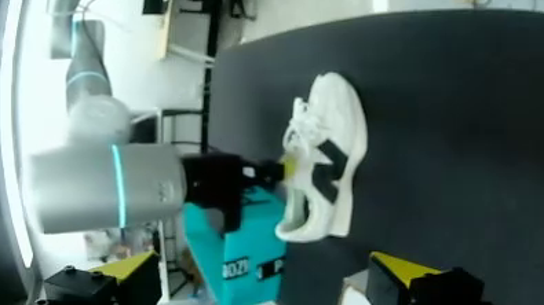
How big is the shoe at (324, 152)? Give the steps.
True size ≈ 27.6 cm
Edges: (317, 240), (331, 73)
Apparent size = √((331 - 317)² + (240 - 73)²) = 168 px
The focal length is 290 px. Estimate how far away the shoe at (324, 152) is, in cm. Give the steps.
Depth = focal length · true size / apparent size = 290 · 27.6 / 168 = 47.6 cm
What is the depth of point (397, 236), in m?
0.395
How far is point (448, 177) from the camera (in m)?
0.323
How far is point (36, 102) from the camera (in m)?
2.450
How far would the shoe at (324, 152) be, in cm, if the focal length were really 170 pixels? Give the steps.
Depth = focal length · true size / apparent size = 170 · 27.6 / 168 = 27.9 cm
